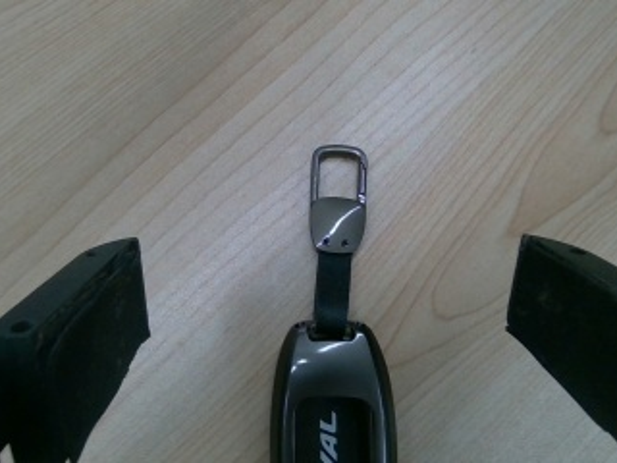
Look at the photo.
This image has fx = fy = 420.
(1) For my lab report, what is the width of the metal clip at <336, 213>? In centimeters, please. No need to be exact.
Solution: 2 centimeters
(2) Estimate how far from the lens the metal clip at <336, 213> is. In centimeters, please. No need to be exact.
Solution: 15 centimeters
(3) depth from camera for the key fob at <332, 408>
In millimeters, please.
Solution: 140 millimeters
